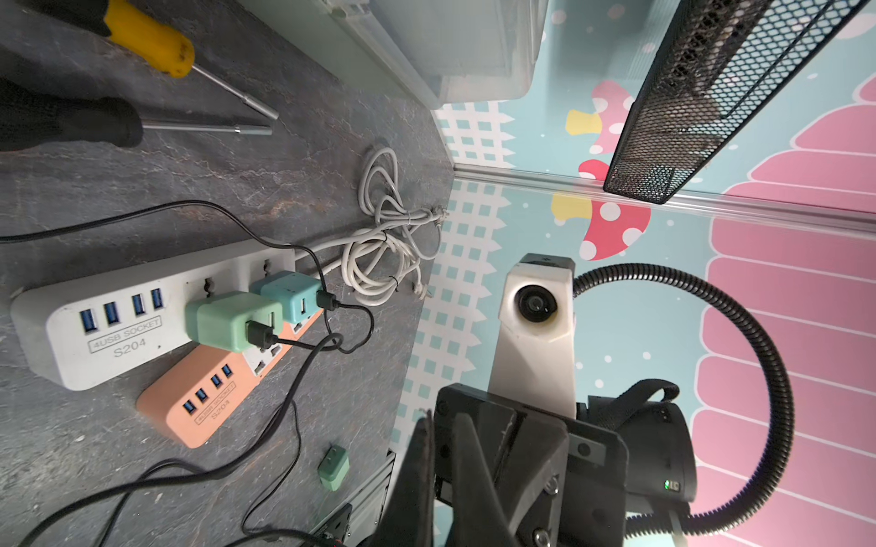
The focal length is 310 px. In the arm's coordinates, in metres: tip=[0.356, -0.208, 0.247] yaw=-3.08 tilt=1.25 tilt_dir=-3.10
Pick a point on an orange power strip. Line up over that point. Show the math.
Orange power strip: pixel (190, 401)
Going straight down, the gripper lands at: (25, 300)
Error right in the image ≈ 0.030 m
Error up in the image ≈ -0.098 m
Image right, in the arm's axes = (cos(yaw), sin(yaw)) = (cos(-3.08), sin(-3.08)) = (-0.998, -0.062)
Image up, in the arm's axes = (-sin(yaw), cos(yaw)) = (0.062, -0.998)
Move = error right · image right + error up · image up = 0.030 · (-0.998, -0.062) + (-0.098) · (0.062, -0.998) = (-0.036, 0.096) m
New position = tip + move = (0.356, -0.208) + (-0.036, 0.096) = (0.320, -0.112) m
Length of the move = √((-0.036)² + 0.096²) = 0.103 m
Lined up to begin with (within 0.02 m)? 0.103 ≥ 0.02, so no
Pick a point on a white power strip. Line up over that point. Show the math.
White power strip: pixel (96, 325)
Going straight down, the gripper lands at: (25, 300)
Error right in the image ≈ 0.009 m
Error up in the image ≈ -0.015 m
Image right, in the arm's axes = (cos(yaw), sin(yaw)) = (cos(-3.08), sin(-3.08)) = (-0.998, -0.062)
Image up, in the arm's axes = (-sin(yaw), cos(yaw)) = (0.062, -0.998)
Move = error right · image right + error up · image up = 0.009 · (-0.998, -0.062) + (-0.015) · (0.062, -0.998) = (-0.010, 0.014) m
New position = tip + move = (0.356, -0.208) + (-0.010, 0.014) = (0.346, -0.194) m
Length of the move = √((-0.010)² + 0.014²) = 0.017 m
Lined up to begin with (within 0.02 m)? 0.017 < 0.02, so yes
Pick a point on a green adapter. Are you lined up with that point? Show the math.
Green adapter: pixel (217, 316)
Going straight down, the gripper lands at: (25, 300)
Error right in the image ≈ 0.049 m
Error up in the image ≈ -0.030 m
Image right, in the arm's axes = (cos(yaw), sin(yaw)) = (cos(-3.08), sin(-3.08)) = (-0.998, -0.062)
Image up, in the arm's axes = (-sin(yaw), cos(yaw)) = (0.062, -0.998)
Move = error right · image right + error up · image up = 0.049 · (-0.998, -0.062) + (-0.030) · (0.062, -0.998) = (-0.051, 0.027) m
New position = tip + move = (0.356, -0.208) + (-0.051, 0.027) = (0.305, -0.181) m
Length of the move = √((-0.051)² + 0.027²) = 0.058 m
Lined up (within 0.02 m)? 0.058 ≥ 0.02, so no
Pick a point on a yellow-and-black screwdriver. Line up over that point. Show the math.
Yellow-and-black screwdriver: pixel (114, 19)
Going straight down, the gripper lands at: (25, 300)
Error right in the image ≈ 0.073 m
Error up in the image ≈ 0.121 m
Image right, in the arm's axes = (cos(yaw), sin(yaw)) = (cos(-3.08), sin(-3.08)) = (-0.998, -0.062)
Image up, in the arm's axes = (-sin(yaw), cos(yaw)) = (0.062, -0.998)
Move = error right · image right + error up · image up = 0.073 · (-0.998, -0.062) + 0.121 · (0.062, -0.998) = (-0.065, -0.125) m
New position = tip + move = (0.356, -0.208) + (-0.065, -0.125) = (0.291, -0.333) m
Length of the move = √((-0.065)² + (-0.125)²) = 0.141 m
Lined up to begin with (within 0.02 m)? 0.141 ≥ 0.02, so no
